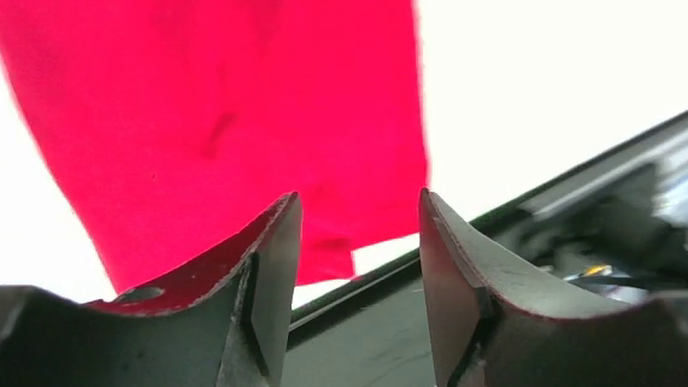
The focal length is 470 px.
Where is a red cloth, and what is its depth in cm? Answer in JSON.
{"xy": [199, 17], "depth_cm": 22.4}
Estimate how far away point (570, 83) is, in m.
0.39
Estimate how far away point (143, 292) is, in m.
0.07
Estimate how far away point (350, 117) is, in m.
0.28
